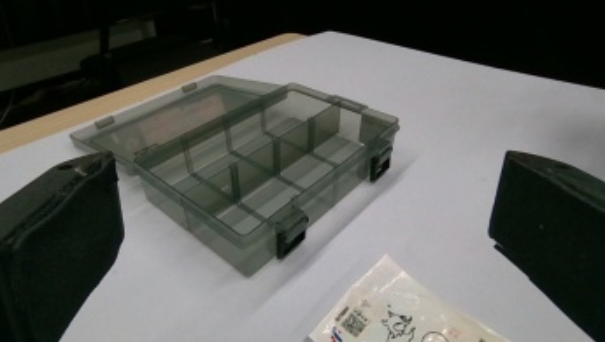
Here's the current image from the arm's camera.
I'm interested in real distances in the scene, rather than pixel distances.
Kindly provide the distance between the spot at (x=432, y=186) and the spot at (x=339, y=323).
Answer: Around 0.16 meters, point to point.
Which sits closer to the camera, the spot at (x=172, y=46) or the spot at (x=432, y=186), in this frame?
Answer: The nearer one is the spot at (x=432, y=186).
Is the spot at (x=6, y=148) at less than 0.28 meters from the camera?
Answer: No
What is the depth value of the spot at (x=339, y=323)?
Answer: Approximately 0.22 meters.
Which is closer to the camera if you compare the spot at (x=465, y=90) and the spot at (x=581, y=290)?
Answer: The spot at (x=581, y=290), I think.
